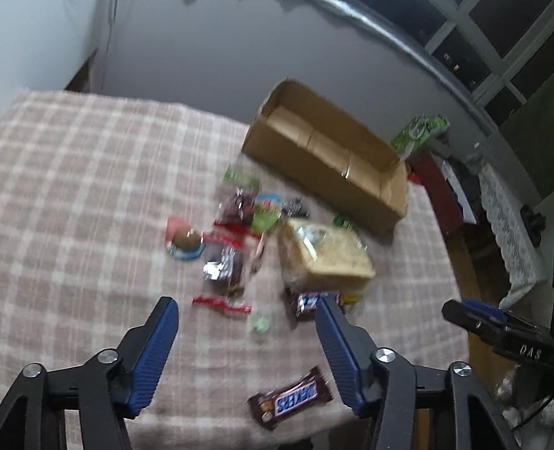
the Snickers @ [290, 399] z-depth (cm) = 22.5
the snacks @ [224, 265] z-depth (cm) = 26.2
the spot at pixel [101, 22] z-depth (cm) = 47.7
